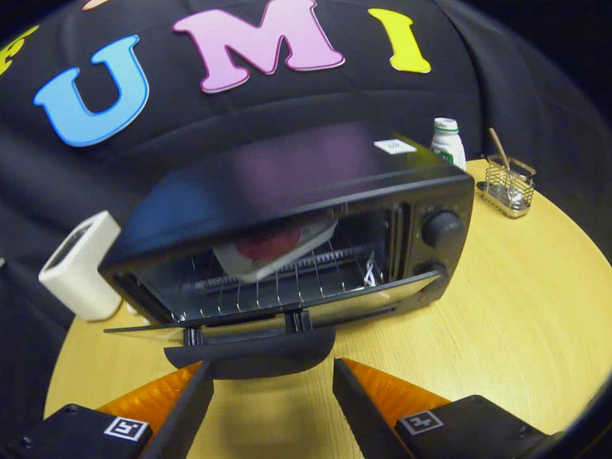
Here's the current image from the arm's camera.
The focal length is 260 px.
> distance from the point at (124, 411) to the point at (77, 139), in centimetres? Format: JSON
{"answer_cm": 75.9}
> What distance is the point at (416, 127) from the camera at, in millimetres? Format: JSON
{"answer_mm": 718}
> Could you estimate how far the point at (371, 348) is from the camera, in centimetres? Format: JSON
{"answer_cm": 25.3}
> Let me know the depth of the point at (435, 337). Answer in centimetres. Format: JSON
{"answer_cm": 24.4}
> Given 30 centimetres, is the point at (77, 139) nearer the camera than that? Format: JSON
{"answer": false}
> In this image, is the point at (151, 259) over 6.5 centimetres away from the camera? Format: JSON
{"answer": true}
